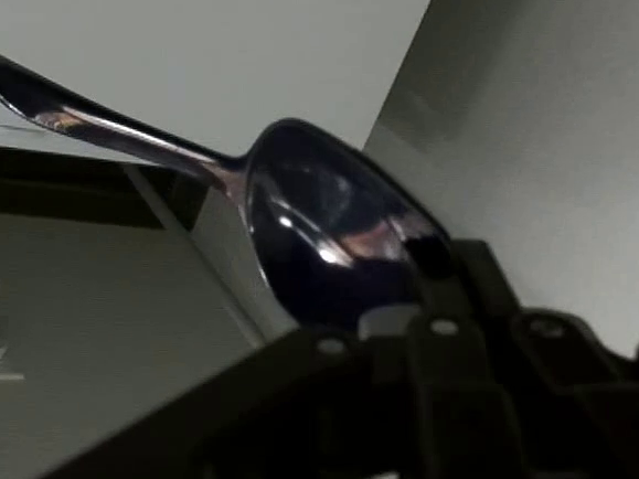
How far back from the lens is the spoon at pixel (320, 215)?
=> 178 mm
Estimate the camera's range to the point at (587, 50).
=> 792 mm
Tell me the distance from the viewpoint to the point at (91, 349).
=> 1076 mm
